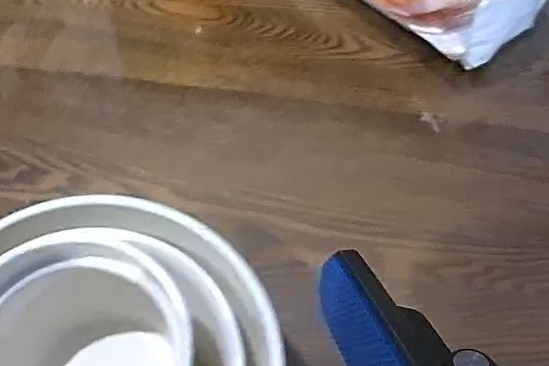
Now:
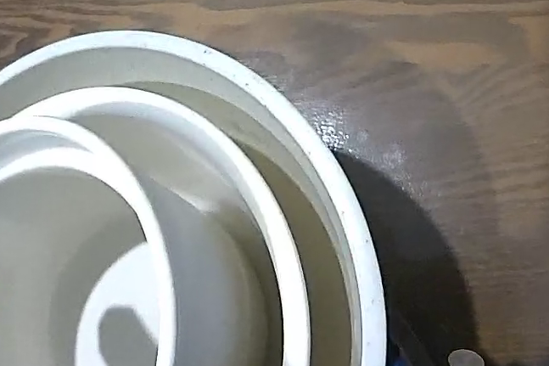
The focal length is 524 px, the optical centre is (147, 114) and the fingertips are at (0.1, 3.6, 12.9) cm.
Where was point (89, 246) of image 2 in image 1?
[82, 328]
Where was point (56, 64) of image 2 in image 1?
[97, 208]
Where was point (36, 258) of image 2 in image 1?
[46, 330]
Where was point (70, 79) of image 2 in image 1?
[105, 223]
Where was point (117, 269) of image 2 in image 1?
[93, 351]
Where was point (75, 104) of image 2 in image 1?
[117, 241]
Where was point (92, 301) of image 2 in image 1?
[69, 365]
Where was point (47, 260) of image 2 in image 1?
[54, 328]
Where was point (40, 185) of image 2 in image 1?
[91, 279]
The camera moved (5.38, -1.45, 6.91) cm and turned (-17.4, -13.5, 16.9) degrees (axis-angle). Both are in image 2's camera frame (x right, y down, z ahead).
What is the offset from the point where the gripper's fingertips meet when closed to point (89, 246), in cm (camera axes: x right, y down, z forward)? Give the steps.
Match in image 1: (82, 328)
Lens distortion: noticeable, but triangulation still works here
Corrected for the turn = (82, 328) rotated by (17.4, 13.5, -16.9) degrees = (244, 152)
Disparity in x = 244 − 89 = 155 px
Pixels from centre = 244 − 147 = 97 px
Depth = (focal length × move right − pixels from centre × move ahead) ÷ disparity = (524 × 5.38 − 97 × 6.91) ÷ 155 = (2819.12 − 670.27) ÷ 155 = 2148.85 ÷ 155 = 13.9 cm
Right of the camera = (x − centre x) × depth ÷ focal length = (89 − 147) × 13.9 ÷ 524 = -1.5 cm
Down from the camera = (y − centre y) × depth ÷ focal length = (246 − 114) × 13.9 ÷ 524 = 3.5 cm
From the fingertips = (right, down, depth) − fingertips = (-1.5, 3.5, 13.9) − (0.1, 3.6, 12.9) = (-1.6, -0.1, 1.0) cm
Would closing now pinch that exact spot? maybe
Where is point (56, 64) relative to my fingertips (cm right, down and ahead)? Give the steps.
Match in image 1: (97, 208)
Lens distortion: small
Corrected for the turn = (97, 208) rotated by (17.4, 13.5, -16.9) degrees = (226, 41)
Disparity in x = 226 − 56 = 170 px
Pixels from centre = 226 − 147 = 79 px
Depth = (focal length × move right − pixels from centre × move ahead) ÷ disparity = (524 × 5.38 − 79 × 6.91) ÷ 170 = (2819.12 − 545.89) ÷ 170 = 2273.23 ÷ 170 = 13.4 cm
Right of the camera = (x − centre x) × depth ÷ focal length = (56 − 147) × 13.4 ÷ 524 = -2.3 cm
Down from the camera = (y − centre y) × depth ÷ focal length = (64 − 114) × 13.4 ÷ 524 = -1.3 cm
From the fingertips = (right, down, depth) − fingertips = (-2.3, -1.3, 13.4) − (0.1, 3.6, 12.9) = (-2.4, -4.9, 0.5) cm
Would closing now pinch that exact spot? no
